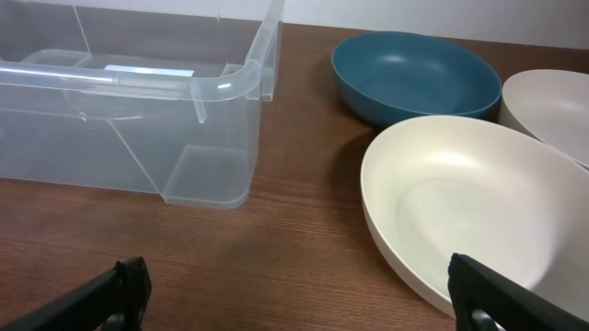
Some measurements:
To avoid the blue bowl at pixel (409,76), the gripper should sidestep left.
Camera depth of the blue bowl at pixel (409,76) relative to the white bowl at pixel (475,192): farther.
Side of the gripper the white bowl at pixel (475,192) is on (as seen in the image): right
